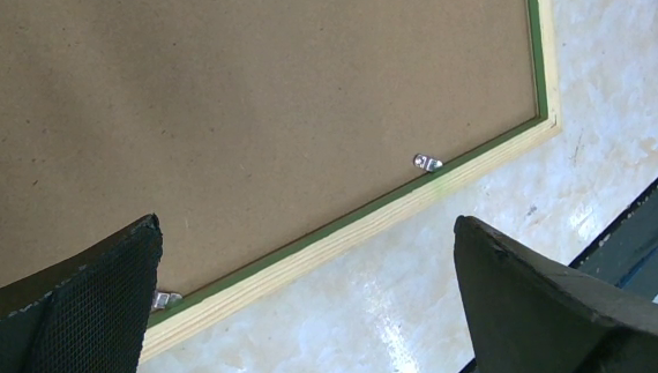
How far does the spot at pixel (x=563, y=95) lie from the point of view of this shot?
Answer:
39.3 cm.
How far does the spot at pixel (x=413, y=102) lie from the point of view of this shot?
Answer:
30.0 cm.
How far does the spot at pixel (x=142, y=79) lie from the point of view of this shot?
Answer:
21.8 cm.
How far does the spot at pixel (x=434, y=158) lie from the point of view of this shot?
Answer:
31.8 cm.
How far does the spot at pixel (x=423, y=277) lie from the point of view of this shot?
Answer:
35.0 cm.
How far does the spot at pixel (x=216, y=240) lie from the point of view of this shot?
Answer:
25.2 cm.
